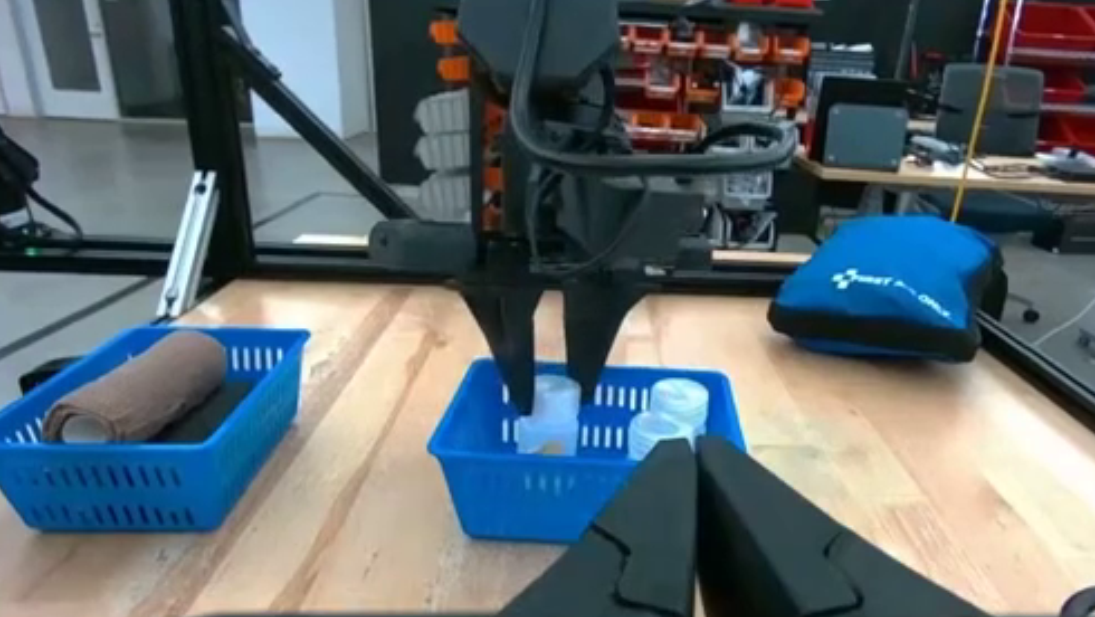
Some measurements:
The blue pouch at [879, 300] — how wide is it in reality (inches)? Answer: 6 inches
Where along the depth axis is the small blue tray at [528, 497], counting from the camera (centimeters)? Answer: 34 centimeters
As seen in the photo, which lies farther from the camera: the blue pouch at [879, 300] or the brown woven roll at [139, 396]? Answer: the blue pouch
